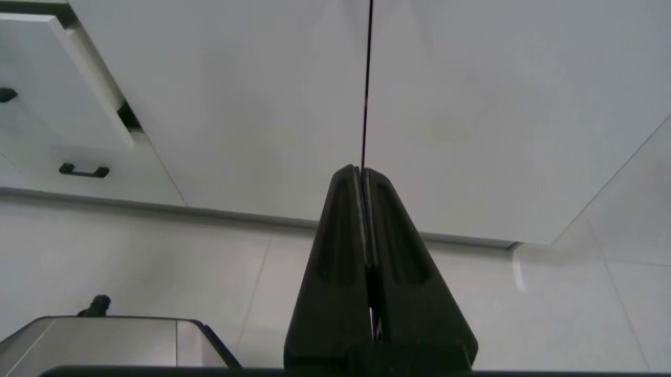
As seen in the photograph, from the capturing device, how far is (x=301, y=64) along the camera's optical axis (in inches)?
18.66

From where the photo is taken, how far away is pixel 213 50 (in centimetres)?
47.2

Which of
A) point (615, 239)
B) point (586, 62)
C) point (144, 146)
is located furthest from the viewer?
point (615, 239)

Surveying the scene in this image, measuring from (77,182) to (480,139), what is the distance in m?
0.856

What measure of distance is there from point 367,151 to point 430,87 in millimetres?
155

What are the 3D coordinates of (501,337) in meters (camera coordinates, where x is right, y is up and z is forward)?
(0.349, -0.306, 0.701)

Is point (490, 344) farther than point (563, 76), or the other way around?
point (490, 344)

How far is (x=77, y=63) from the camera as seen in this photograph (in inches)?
20.32

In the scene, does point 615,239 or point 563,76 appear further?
point 615,239

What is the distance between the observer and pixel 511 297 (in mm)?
754

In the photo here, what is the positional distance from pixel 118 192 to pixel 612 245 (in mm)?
1193

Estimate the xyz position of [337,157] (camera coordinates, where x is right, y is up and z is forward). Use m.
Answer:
(0.007, 0.057, 0.608)

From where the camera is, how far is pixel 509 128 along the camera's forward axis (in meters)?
0.522

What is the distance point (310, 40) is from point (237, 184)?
0.355 metres

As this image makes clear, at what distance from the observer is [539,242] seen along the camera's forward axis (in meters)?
0.758

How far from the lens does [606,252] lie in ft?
2.702

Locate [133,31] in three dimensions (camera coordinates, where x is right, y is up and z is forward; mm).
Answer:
(-273, 218, 464)

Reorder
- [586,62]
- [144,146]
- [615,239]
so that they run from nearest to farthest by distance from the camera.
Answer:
[586,62] < [144,146] < [615,239]

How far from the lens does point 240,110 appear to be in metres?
0.547

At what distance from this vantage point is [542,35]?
0.408 m

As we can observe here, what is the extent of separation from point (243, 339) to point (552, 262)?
72.8cm

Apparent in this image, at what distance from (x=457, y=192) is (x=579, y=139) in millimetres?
210
